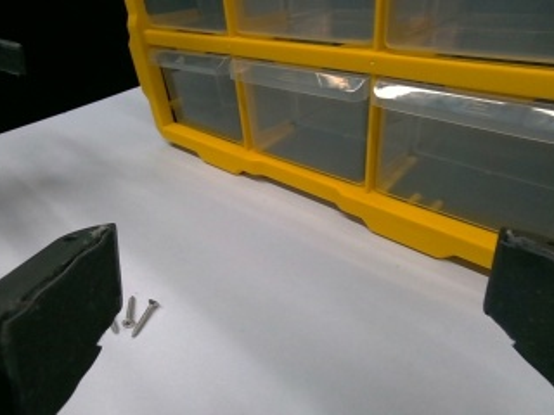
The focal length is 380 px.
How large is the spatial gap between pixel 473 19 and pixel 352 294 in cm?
15.4

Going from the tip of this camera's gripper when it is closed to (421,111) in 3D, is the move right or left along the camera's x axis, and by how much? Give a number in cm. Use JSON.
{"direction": "right", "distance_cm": 7.1}

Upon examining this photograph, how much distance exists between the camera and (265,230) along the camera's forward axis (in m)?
0.282

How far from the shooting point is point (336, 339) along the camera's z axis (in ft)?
0.662

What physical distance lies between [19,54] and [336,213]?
28.5 centimetres

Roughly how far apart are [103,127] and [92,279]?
1.555 ft

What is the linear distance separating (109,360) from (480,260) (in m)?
0.217

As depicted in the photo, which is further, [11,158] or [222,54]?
[11,158]

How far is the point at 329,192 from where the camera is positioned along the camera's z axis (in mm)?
282

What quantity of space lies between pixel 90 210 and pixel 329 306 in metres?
0.233

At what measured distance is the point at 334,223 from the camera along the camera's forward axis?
0.280 meters

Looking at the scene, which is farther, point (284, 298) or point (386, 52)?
point (284, 298)

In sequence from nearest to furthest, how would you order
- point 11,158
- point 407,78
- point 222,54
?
1. point 407,78
2. point 222,54
3. point 11,158

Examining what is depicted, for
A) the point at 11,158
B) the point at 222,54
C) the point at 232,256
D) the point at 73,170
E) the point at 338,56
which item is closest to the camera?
the point at 338,56

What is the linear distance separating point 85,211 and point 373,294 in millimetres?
255

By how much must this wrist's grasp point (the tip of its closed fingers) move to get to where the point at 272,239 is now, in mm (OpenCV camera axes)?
(-8, 17, 161)

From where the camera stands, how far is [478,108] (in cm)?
18.3

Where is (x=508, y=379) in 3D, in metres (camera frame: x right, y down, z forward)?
(0.106, 0.079, 0.175)

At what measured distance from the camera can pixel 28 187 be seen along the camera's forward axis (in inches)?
14.74

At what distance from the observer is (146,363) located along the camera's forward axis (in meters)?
0.201

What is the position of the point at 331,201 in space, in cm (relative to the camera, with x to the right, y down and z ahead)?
(4.1, -0.5, 28.4)

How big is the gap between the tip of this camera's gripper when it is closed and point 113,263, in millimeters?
51

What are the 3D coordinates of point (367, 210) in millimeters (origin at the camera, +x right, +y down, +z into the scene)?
(62, 2, 260)

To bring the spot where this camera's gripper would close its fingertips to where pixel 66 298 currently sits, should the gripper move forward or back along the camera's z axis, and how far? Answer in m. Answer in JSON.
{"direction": "back", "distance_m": 0.043}

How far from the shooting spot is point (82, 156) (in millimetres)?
423

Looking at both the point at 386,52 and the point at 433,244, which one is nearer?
the point at 386,52

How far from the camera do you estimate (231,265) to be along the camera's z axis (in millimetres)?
256
